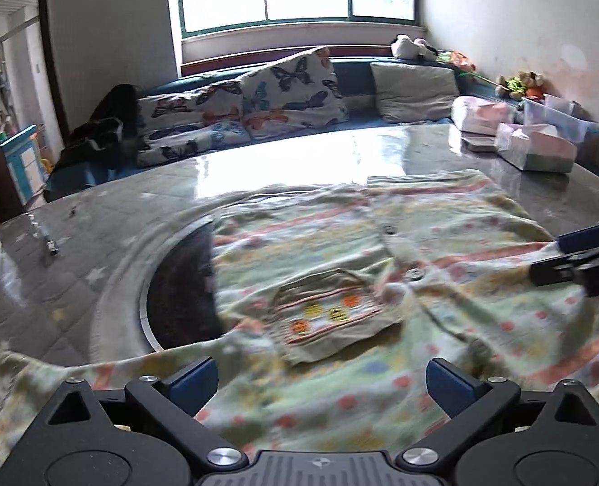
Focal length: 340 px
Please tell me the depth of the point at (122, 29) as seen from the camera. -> Looks like 1497 mm.
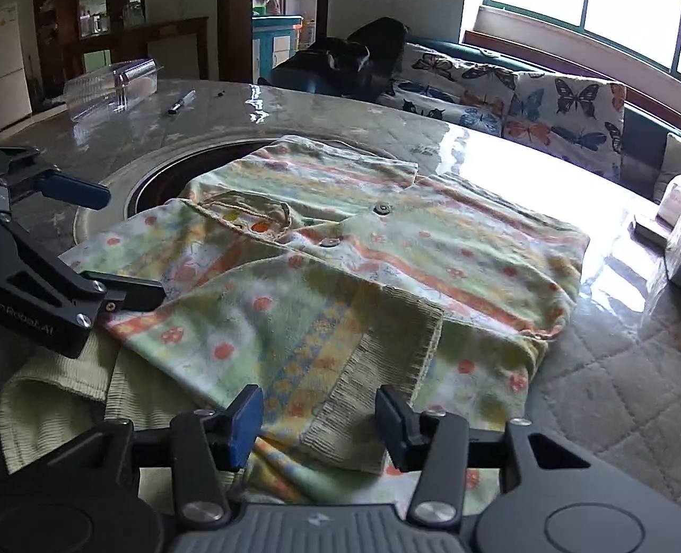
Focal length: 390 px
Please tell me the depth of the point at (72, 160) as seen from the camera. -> Looks like 395 mm.
